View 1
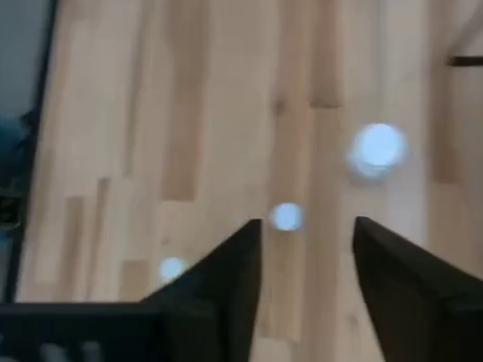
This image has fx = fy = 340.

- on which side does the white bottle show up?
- right
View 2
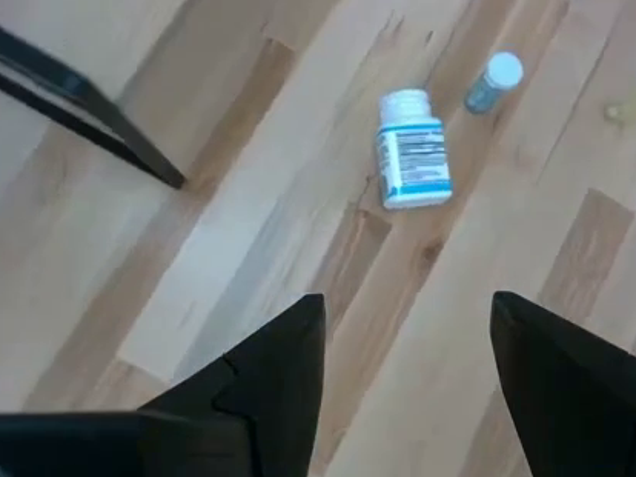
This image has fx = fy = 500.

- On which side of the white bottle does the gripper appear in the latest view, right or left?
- left
